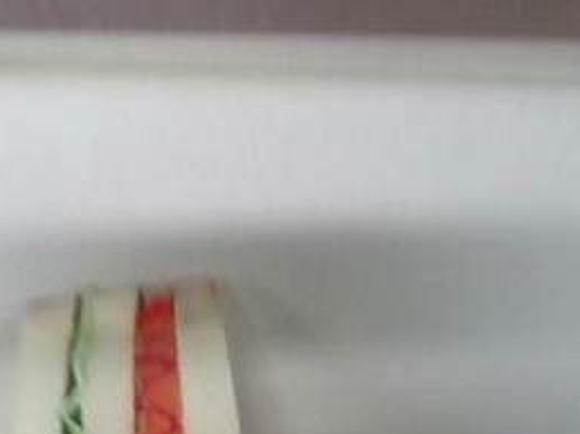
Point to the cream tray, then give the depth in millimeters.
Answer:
[576,349], 235 millimeters

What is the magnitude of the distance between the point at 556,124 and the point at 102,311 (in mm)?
120

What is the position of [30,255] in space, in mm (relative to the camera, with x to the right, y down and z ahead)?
(-64, 9, 210)

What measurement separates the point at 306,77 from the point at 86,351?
0.276ft

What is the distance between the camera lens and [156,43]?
211 mm

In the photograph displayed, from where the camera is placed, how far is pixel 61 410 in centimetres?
17.9

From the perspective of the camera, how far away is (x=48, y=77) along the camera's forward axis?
207 mm

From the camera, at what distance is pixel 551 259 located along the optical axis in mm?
231

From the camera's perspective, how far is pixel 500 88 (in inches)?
8.88

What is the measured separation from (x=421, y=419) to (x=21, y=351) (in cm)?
10.5

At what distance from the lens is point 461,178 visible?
0.741 feet

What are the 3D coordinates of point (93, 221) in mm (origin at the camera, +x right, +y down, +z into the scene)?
(-48, 1, 212)

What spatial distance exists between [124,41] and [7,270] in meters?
0.062

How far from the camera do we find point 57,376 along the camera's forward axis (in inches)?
7.39

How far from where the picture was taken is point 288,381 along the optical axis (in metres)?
0.223
